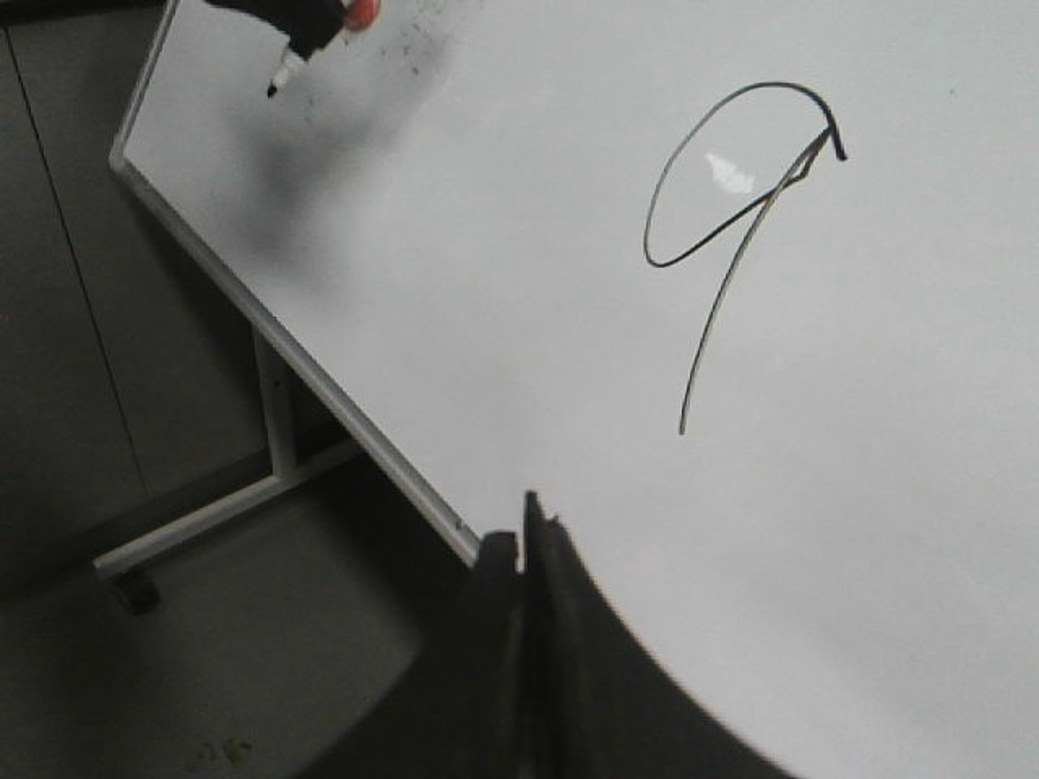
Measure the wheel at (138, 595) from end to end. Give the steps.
Actual size ≈ 6.6 cm
Opposite edges: (126, 572), (146, 611)
Size in the image = √((146 - 126)² + (611 - 572)²) = 44 px
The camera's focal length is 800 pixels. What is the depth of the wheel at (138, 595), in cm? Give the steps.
Distance from the camera = focal length × actual size / size in the image = 800 × 6.6 / 44 = 120.0 cm
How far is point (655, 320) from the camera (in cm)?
42.6
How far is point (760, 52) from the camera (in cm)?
40.0
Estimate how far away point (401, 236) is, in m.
0.549
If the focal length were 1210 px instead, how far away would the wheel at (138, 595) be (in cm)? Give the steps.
Distance from the camera = focal length × actual size / size in the image = 1210 × 6.6 / 44 = 181.5 cm
